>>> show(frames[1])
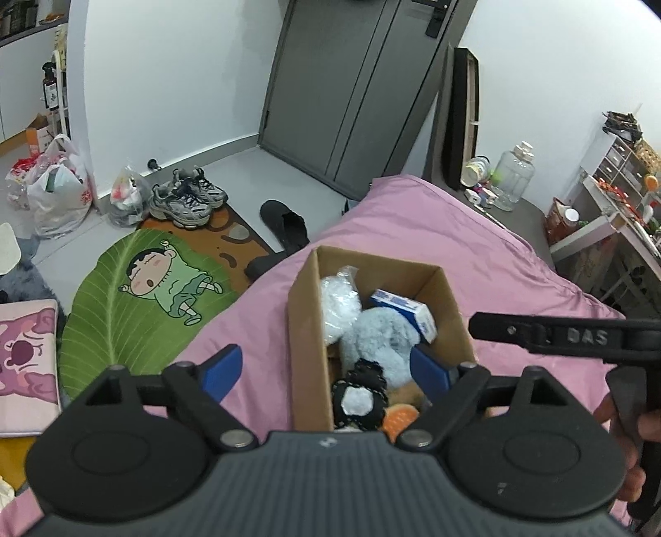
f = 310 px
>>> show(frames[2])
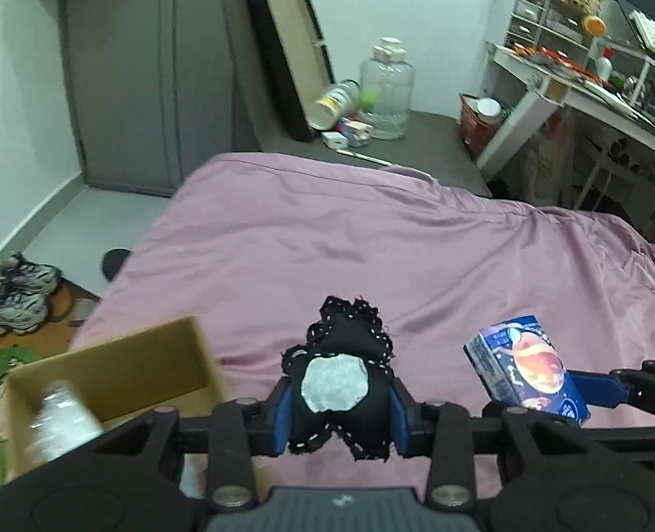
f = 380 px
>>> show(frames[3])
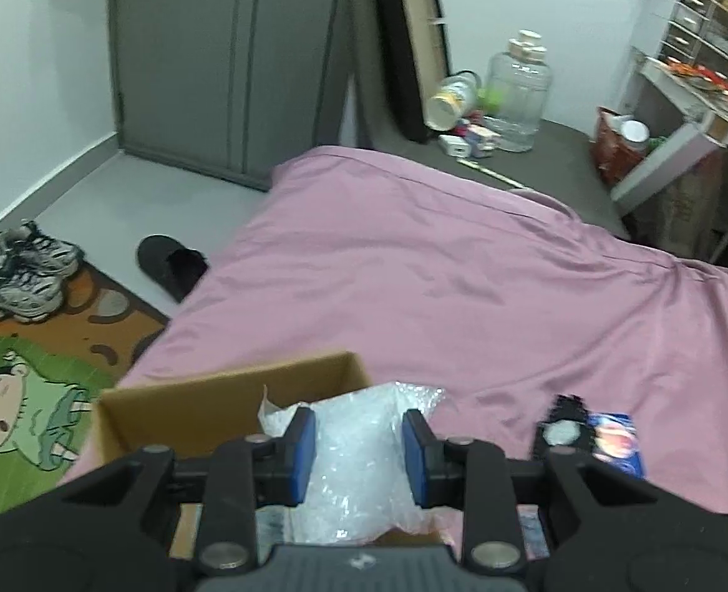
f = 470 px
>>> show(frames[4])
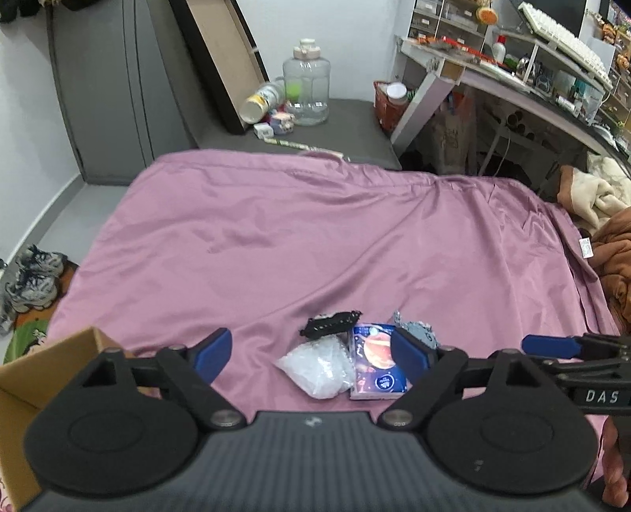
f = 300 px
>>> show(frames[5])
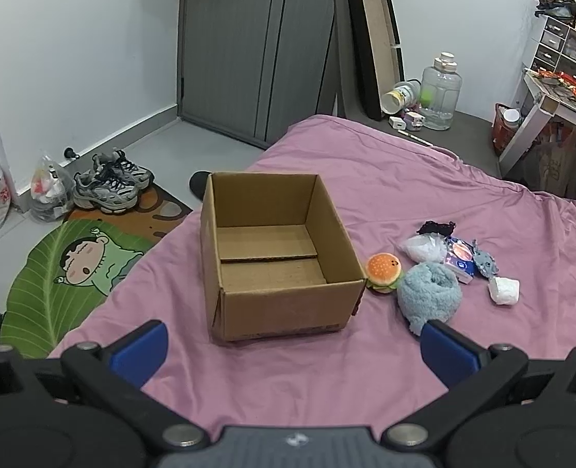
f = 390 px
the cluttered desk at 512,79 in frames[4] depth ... 354 mm
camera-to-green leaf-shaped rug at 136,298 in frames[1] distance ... 805 mm
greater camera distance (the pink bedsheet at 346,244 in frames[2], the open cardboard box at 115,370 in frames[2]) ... the pink bedsheet
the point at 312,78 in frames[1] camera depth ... 1226 mm
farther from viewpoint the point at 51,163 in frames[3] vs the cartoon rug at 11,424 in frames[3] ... the point at 51,163 in frames[3]
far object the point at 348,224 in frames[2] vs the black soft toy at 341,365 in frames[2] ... the point at 348,224 in frames[2]
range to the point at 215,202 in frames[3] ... 1304 mm
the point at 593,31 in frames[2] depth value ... 578 mm
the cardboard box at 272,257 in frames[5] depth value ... 541 mm
